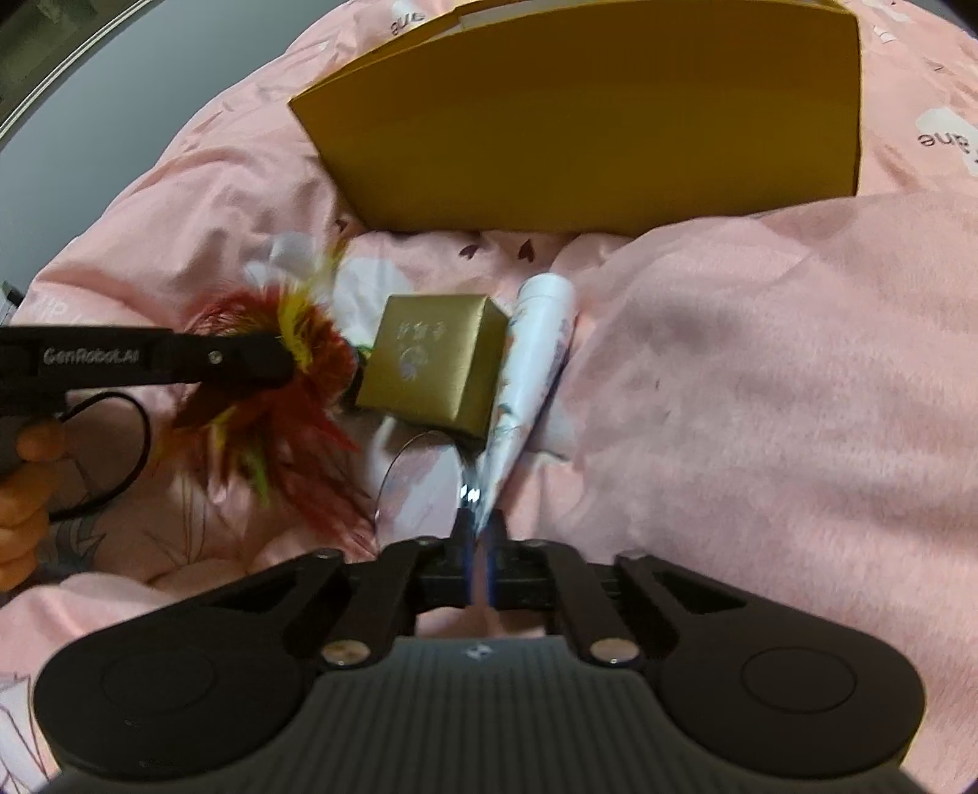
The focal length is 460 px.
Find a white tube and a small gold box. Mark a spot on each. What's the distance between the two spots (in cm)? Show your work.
White tube: at (541, 326), depth ≈ 18.3 cm
Small gold box: at (433, 367), depth ≈ 19.8 cm
Gap across the image ≈ 4.8 cm
Depth gap = 19.8 − 18.3 = 1.5 cm
Straight-line distance = √(gap across the image² + depth gap²) = √(4.8² + 1.5²) = 5.0 cm
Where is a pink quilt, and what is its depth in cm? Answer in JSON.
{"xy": [762, 415], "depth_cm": 9.6}
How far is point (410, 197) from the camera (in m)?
0.251
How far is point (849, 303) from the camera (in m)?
0.087
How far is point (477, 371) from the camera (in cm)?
19.4
